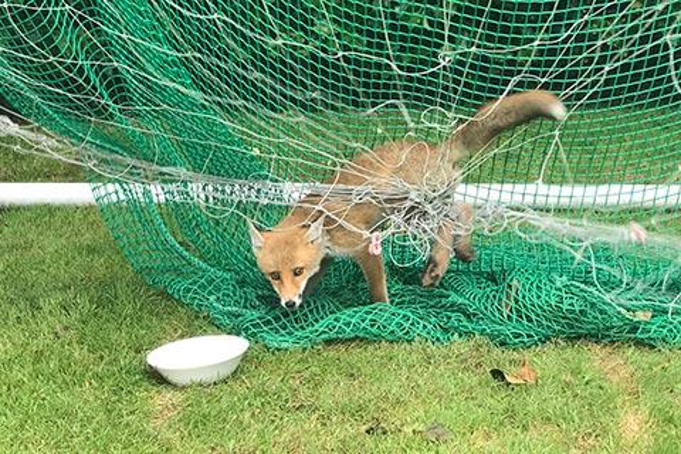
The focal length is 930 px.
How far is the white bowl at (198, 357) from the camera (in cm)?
352.0
